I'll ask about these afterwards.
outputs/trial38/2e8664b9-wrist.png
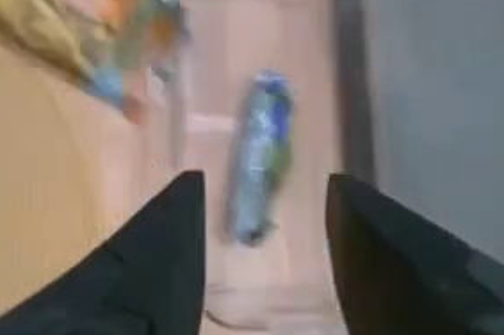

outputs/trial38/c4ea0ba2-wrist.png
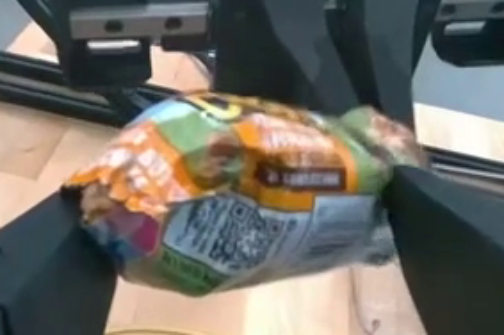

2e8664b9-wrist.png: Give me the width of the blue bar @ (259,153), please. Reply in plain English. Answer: It measures about 0.041m.
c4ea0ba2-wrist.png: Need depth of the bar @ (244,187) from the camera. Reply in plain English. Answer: Roughly 0.097m from the viewpoint.
